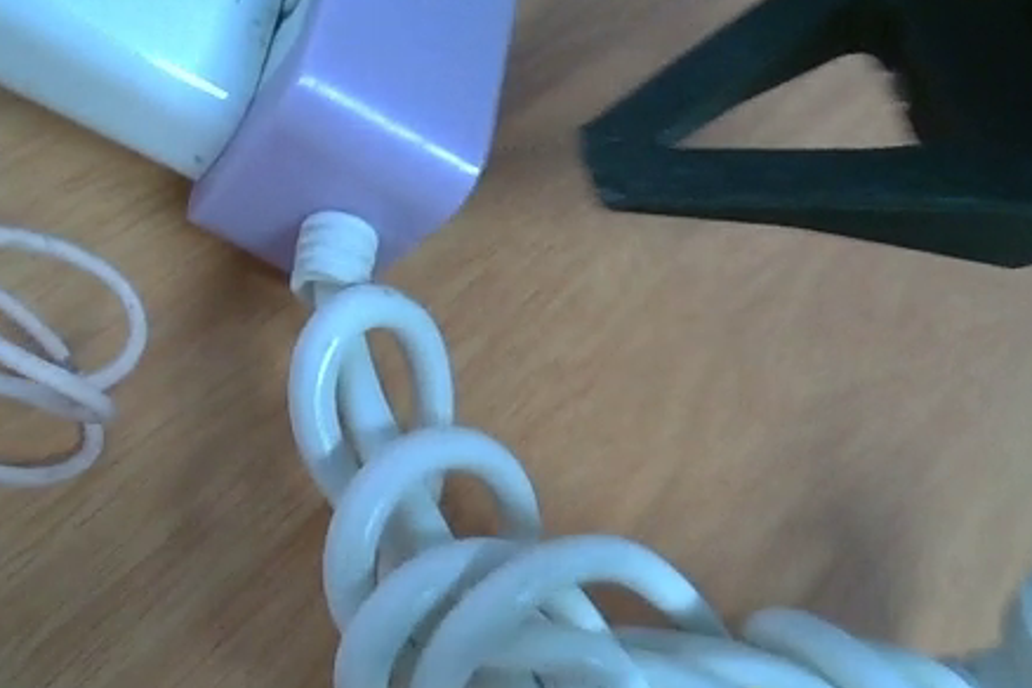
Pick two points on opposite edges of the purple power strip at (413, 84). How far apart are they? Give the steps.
Real span ≈ 3.6 cm
Endpoints: (281, 25), (494, 121)
Span in the image = √((494 − 281)² + (121 − 25)²) = 234 px
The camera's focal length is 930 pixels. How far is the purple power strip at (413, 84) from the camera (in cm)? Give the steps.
Distance = focal length × real span / span in the image = 930 × 3.6 / 234 = 14.3 cm
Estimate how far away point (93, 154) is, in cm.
16.8
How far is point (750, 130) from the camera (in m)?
0.235
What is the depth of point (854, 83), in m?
0.258
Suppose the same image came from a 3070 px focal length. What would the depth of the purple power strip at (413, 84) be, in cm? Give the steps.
Distance = focal length × real span / span in the image = 3070 × 3.6 / 234 = 47.2 cm
